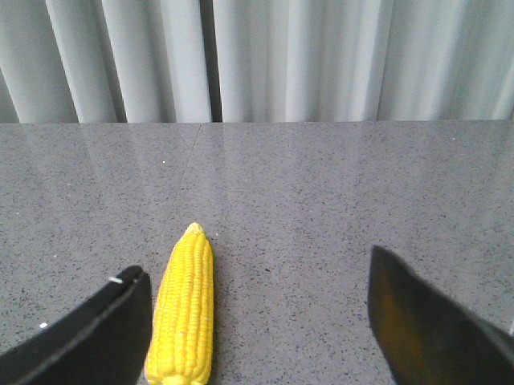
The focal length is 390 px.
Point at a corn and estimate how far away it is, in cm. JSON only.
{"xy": [179, 356], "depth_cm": 28.3}
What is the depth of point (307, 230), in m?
0.46
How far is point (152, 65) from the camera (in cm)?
69.1
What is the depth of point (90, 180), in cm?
56.4
